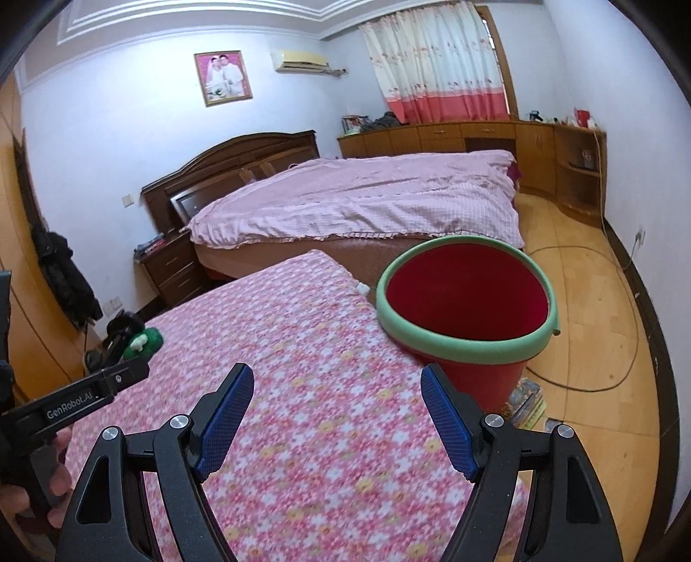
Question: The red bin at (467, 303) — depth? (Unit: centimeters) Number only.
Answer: 42.8

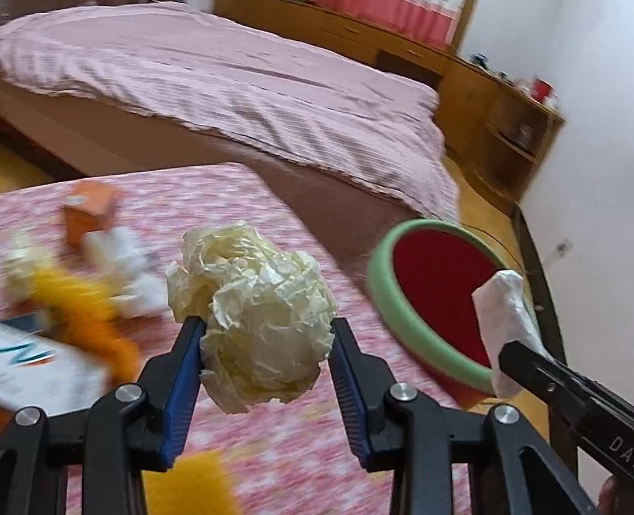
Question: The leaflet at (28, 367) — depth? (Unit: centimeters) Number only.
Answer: 14.7

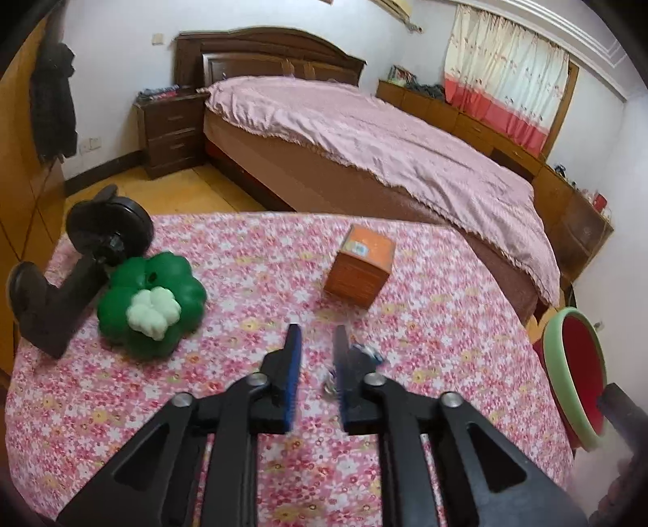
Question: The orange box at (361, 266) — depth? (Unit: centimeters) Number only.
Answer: 18.4

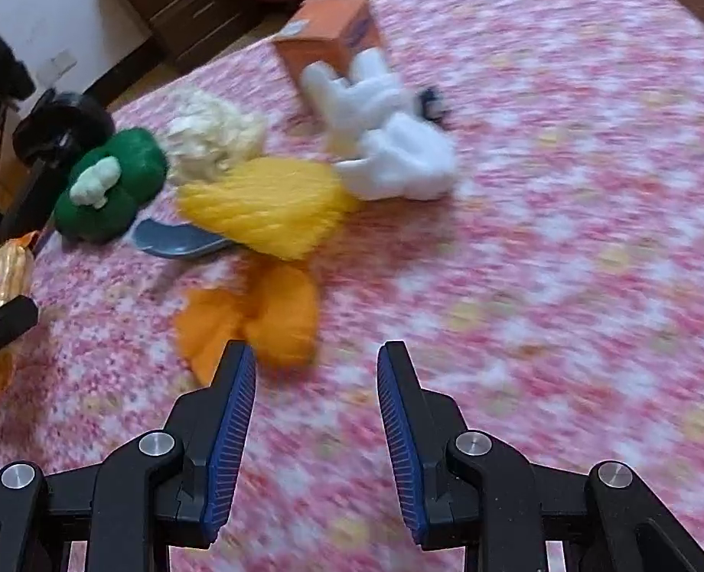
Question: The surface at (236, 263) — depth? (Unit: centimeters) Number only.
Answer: 22.2

